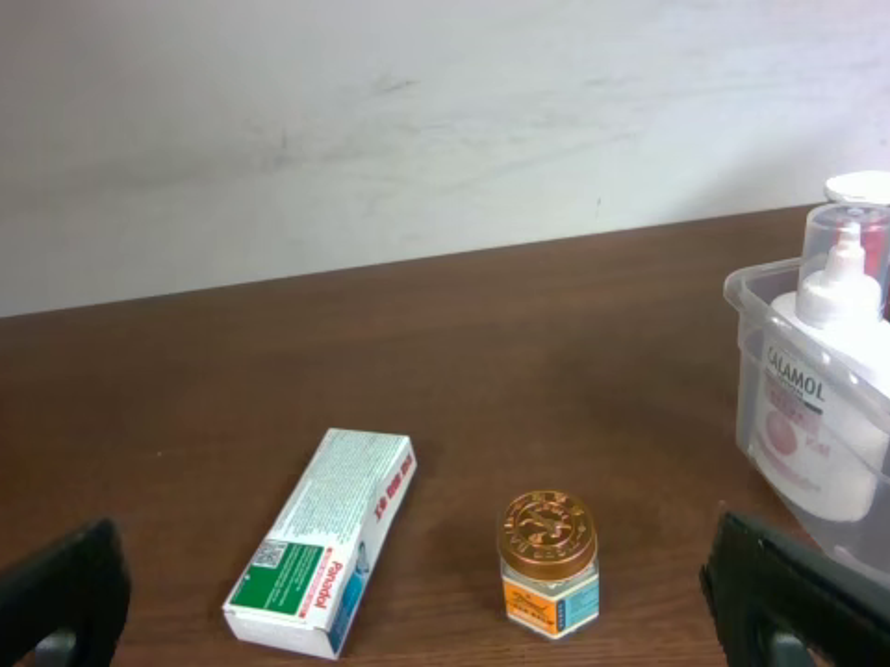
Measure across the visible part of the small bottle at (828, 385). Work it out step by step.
Physical size: about 13.6 cm
Endpoints: (803, 508), (866, 206)
Apparent size = sqrt((866 - 803)^2 + (508 - 206)^2) = 309 px
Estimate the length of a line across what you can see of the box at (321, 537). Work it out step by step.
Physical size: about 5.3 cm
Endpoints: (277, 519), (377, 560)
Apparent size = sqrt((377 - 277)^2 + (560 - 519)^2) = 108 px
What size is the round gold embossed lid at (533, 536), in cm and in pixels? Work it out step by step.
Physical size: about 3.8 cm
Endpoints: (499, 536), (596, 536)
Apparent size = 596 - 499 = 97 px
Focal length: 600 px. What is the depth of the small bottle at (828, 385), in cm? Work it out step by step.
Distance = focal length * physical size / apparent size = 600 * 13.6 / 309 = 26.4 cm
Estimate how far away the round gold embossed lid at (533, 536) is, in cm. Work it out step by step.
Distance = focal length * physical size / apparent size = 600 * 3.8 / 97 = 23.5 cm
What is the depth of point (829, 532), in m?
0.273
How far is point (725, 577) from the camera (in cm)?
9.1
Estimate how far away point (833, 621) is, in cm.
6.7
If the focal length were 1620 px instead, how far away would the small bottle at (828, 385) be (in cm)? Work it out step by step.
Distance = focal length * physical size / apparent size = 1620 * 13.6 / 309 = 71.3 cm
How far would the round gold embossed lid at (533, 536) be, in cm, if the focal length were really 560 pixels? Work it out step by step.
Distance = focal length * physical size / apparent size = 560 * 3.8 / 97 = 21.9 cm
